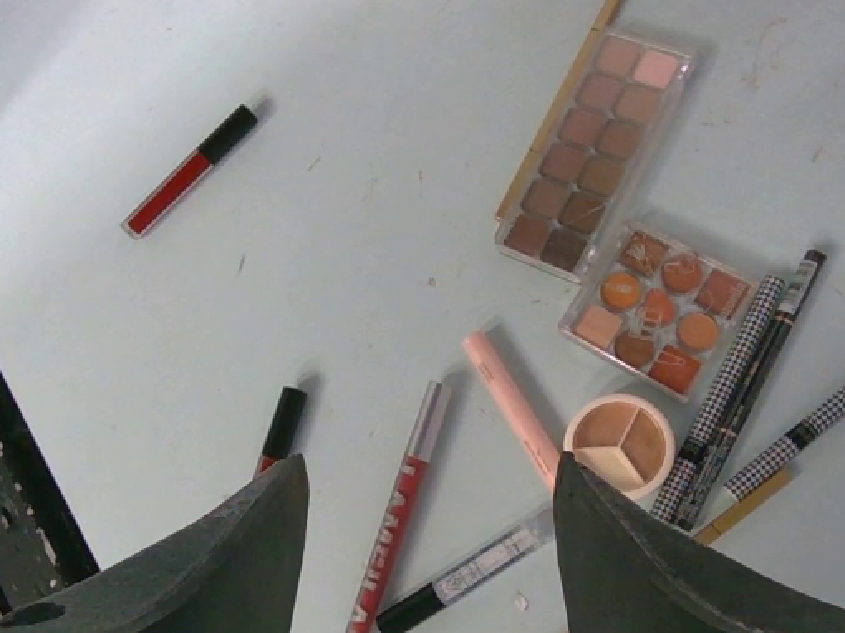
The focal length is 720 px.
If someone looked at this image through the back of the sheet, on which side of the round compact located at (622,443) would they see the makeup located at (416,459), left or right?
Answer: Right
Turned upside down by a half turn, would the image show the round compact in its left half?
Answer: Yes
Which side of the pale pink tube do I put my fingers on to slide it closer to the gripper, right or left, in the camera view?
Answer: Right
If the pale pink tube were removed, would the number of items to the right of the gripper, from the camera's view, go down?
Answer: Yes
